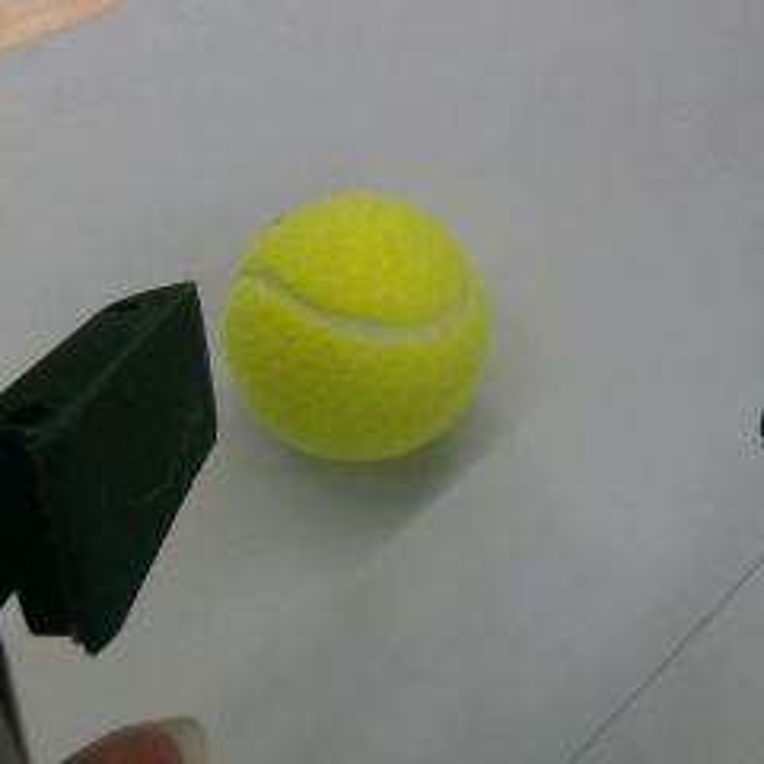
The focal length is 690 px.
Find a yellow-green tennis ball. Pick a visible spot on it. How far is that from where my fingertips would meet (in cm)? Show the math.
Where the fingertips would meet: pixel (476, 352), depth ≈ 10.8 cm
Yellow-green tennis ball: pixel (354, 310), depth ≈ 14.7 cm
Forward = object depth − fingertip depth = 14.7 − 10.8 = 3.9 cm
Right of the fingertips ≈ -2.4 cm
Down from the fingertips ≈ -1.1 cm
Straight-line distance = √(forward² + right² + down²) = √(3.9² + (-2.4)² + (-1.1)²) = 4.7 cm
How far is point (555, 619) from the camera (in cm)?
18.2
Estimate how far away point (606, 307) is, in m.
0.23
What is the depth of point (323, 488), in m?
0.19
